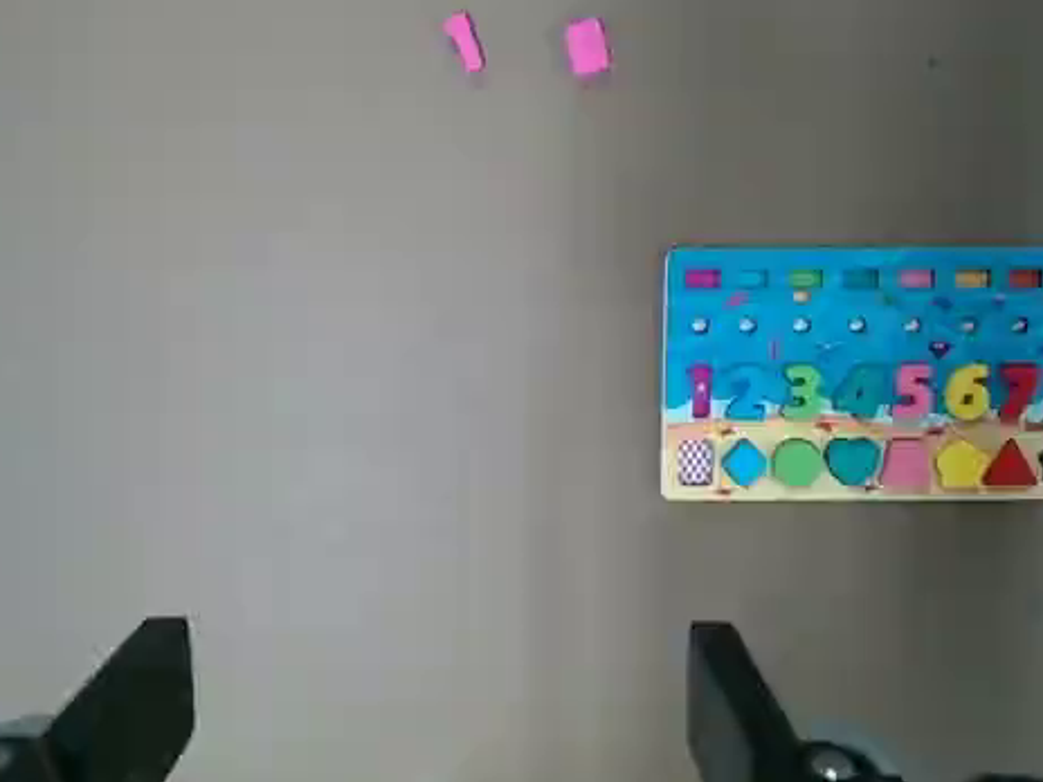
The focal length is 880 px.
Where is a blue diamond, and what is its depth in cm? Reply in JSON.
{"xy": [745, 464], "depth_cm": 61.5}
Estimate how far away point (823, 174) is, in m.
0.59
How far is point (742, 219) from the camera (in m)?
0.59
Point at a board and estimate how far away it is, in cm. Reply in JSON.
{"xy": [830, 374], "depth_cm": 60.5}
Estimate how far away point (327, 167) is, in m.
0.59
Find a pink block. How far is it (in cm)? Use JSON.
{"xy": [585, 37], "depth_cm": 57.0}
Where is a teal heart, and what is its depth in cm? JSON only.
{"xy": [855, 459], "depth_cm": 61.2}
